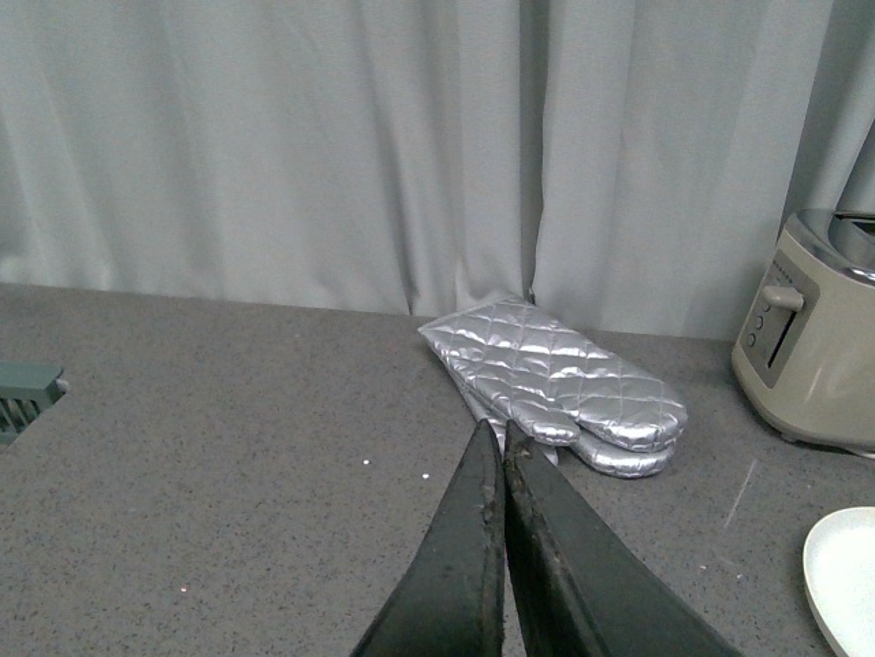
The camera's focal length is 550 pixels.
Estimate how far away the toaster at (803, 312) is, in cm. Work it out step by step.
Physical span ≈ 21.6 cm
Edge pixels: (803, 211), (803, 440)
Apparent span = 440 - 211 = 229 px
Depth = focal length * physical span / apparent span = 550 * 21.6 / 229 = 51.9 cm
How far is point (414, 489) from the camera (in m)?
0.46
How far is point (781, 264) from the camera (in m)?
0.51
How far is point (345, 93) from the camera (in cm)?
56.2
